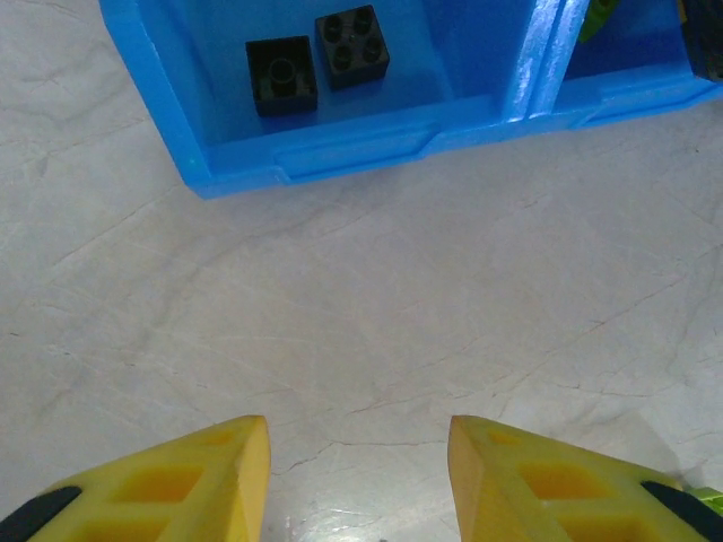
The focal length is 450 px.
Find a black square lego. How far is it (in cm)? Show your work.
Position in the image: (279, 62)
Opposite edges: (251, 81), (313, 71)
Size in the image = sqrt((313 - 251)^2 + (81 - 71)^2) = 63 px
Real size: about 3.2 cm
Distance from the camera = focal length * real size / size in the image = 450 * 3.2 / 63 = 22.9 cm
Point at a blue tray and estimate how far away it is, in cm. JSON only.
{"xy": [486, 70], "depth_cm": 19.7}
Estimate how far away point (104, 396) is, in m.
0.228
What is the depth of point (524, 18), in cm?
16.1
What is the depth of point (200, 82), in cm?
21.3
